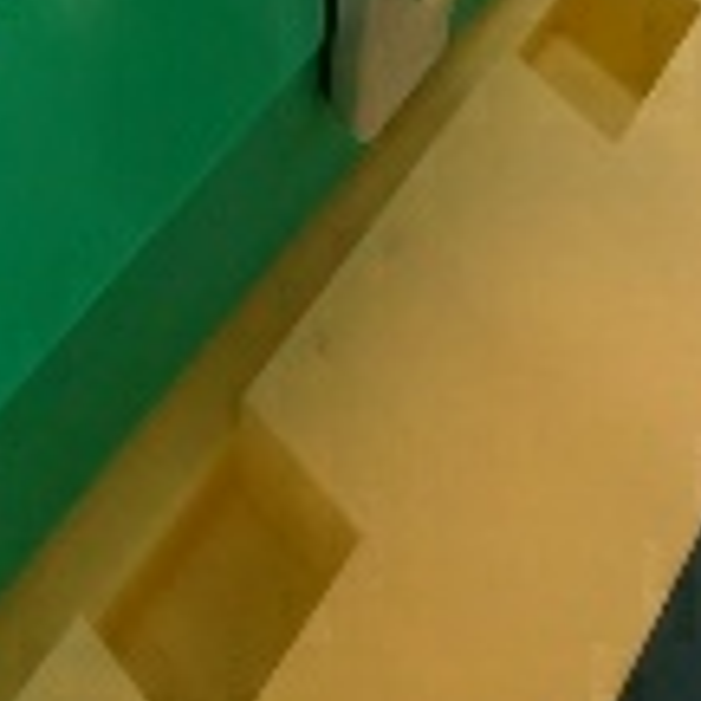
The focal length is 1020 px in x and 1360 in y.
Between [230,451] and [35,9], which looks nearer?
[35,9]

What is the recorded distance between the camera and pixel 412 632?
14.4 centimetres

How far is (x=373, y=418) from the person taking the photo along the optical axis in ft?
0.50

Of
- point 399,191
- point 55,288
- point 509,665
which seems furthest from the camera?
point 399,191

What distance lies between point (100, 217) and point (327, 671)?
0.06m

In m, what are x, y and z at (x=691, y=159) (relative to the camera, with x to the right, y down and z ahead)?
(0.057, -0.025, 0.178)

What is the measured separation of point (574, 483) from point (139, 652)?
6.8 centimetres

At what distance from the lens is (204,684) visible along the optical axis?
0.16m

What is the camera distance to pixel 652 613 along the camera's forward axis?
0.15 meters

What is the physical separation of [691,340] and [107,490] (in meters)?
0.09

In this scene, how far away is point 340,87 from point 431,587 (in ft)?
0.18

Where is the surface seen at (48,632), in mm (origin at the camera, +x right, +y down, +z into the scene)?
(-43, 30, 144)

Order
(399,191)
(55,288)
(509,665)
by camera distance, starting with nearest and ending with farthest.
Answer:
(55,288) → (509,665) → (399,191)

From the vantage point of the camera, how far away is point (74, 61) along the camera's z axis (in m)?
0.12

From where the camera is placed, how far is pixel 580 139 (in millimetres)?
176

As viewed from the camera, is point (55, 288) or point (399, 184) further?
point (399, 184)

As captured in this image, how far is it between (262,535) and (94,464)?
43 millimetres

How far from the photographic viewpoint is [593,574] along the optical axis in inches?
5.93

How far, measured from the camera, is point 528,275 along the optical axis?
0.17 m

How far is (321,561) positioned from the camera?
6.52 inches

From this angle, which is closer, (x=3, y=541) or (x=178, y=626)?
(x=3, y=541)

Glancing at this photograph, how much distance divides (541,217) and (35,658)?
9.4 centimetres

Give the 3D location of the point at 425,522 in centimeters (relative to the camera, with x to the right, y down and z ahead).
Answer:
(1.0, 1.8, 14.9)
